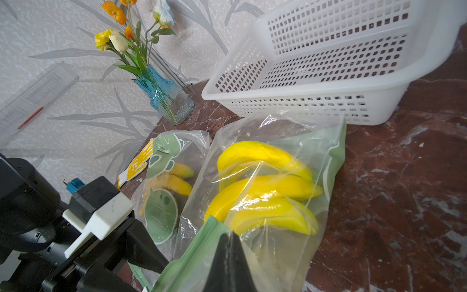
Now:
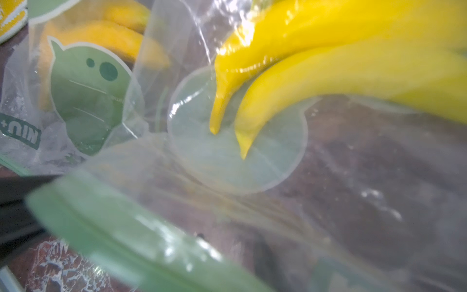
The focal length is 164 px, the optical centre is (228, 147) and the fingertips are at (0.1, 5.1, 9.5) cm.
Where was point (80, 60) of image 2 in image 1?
[158, 195]
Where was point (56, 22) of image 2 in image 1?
[153, 180]
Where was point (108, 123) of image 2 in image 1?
[162, 224]
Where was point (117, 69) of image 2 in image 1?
[169, 199]
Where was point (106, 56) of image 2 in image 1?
[167, 193]
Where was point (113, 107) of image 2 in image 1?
[165, 217]
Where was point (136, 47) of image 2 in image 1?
[179, 188]
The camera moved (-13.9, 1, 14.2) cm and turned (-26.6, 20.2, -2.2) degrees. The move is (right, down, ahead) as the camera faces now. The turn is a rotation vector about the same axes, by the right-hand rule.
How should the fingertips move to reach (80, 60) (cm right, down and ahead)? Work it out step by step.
Same point in image 1: (158, 195)
Lens distortion: small, but non-square pixels can throw off triangulation
Depth by eye: about 15.5 cm
Right of the camera: about -13.9 cm
Down from the camera: about -7.7 cm
From the fingertips = (right, down, depth) - fingertips = (-13.9, -7.7, 15.5) - (0.1, 5.1, 9.5) = (-14.0, -12.8, 6.0) cm
Would the fingertips close on that exact spot? no
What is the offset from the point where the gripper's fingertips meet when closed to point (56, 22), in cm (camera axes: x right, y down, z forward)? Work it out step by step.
Same point in image 1: (153, 180)
Lens distortion: small, but non-square pixels can throw off triangulation
Depth by eye: about 15.6 cm
Right of the camera: about -16.3 cm
Down from the camera: about -11.1 cm
From the fingertips = (right, down, depth) - fingertips = (-16.3, -11.1, 15.6) - (0.1, 5.1, 9.5) = (-16.4, -16.2, 6.1) cm
Would the fingertips close on that exact spot? no
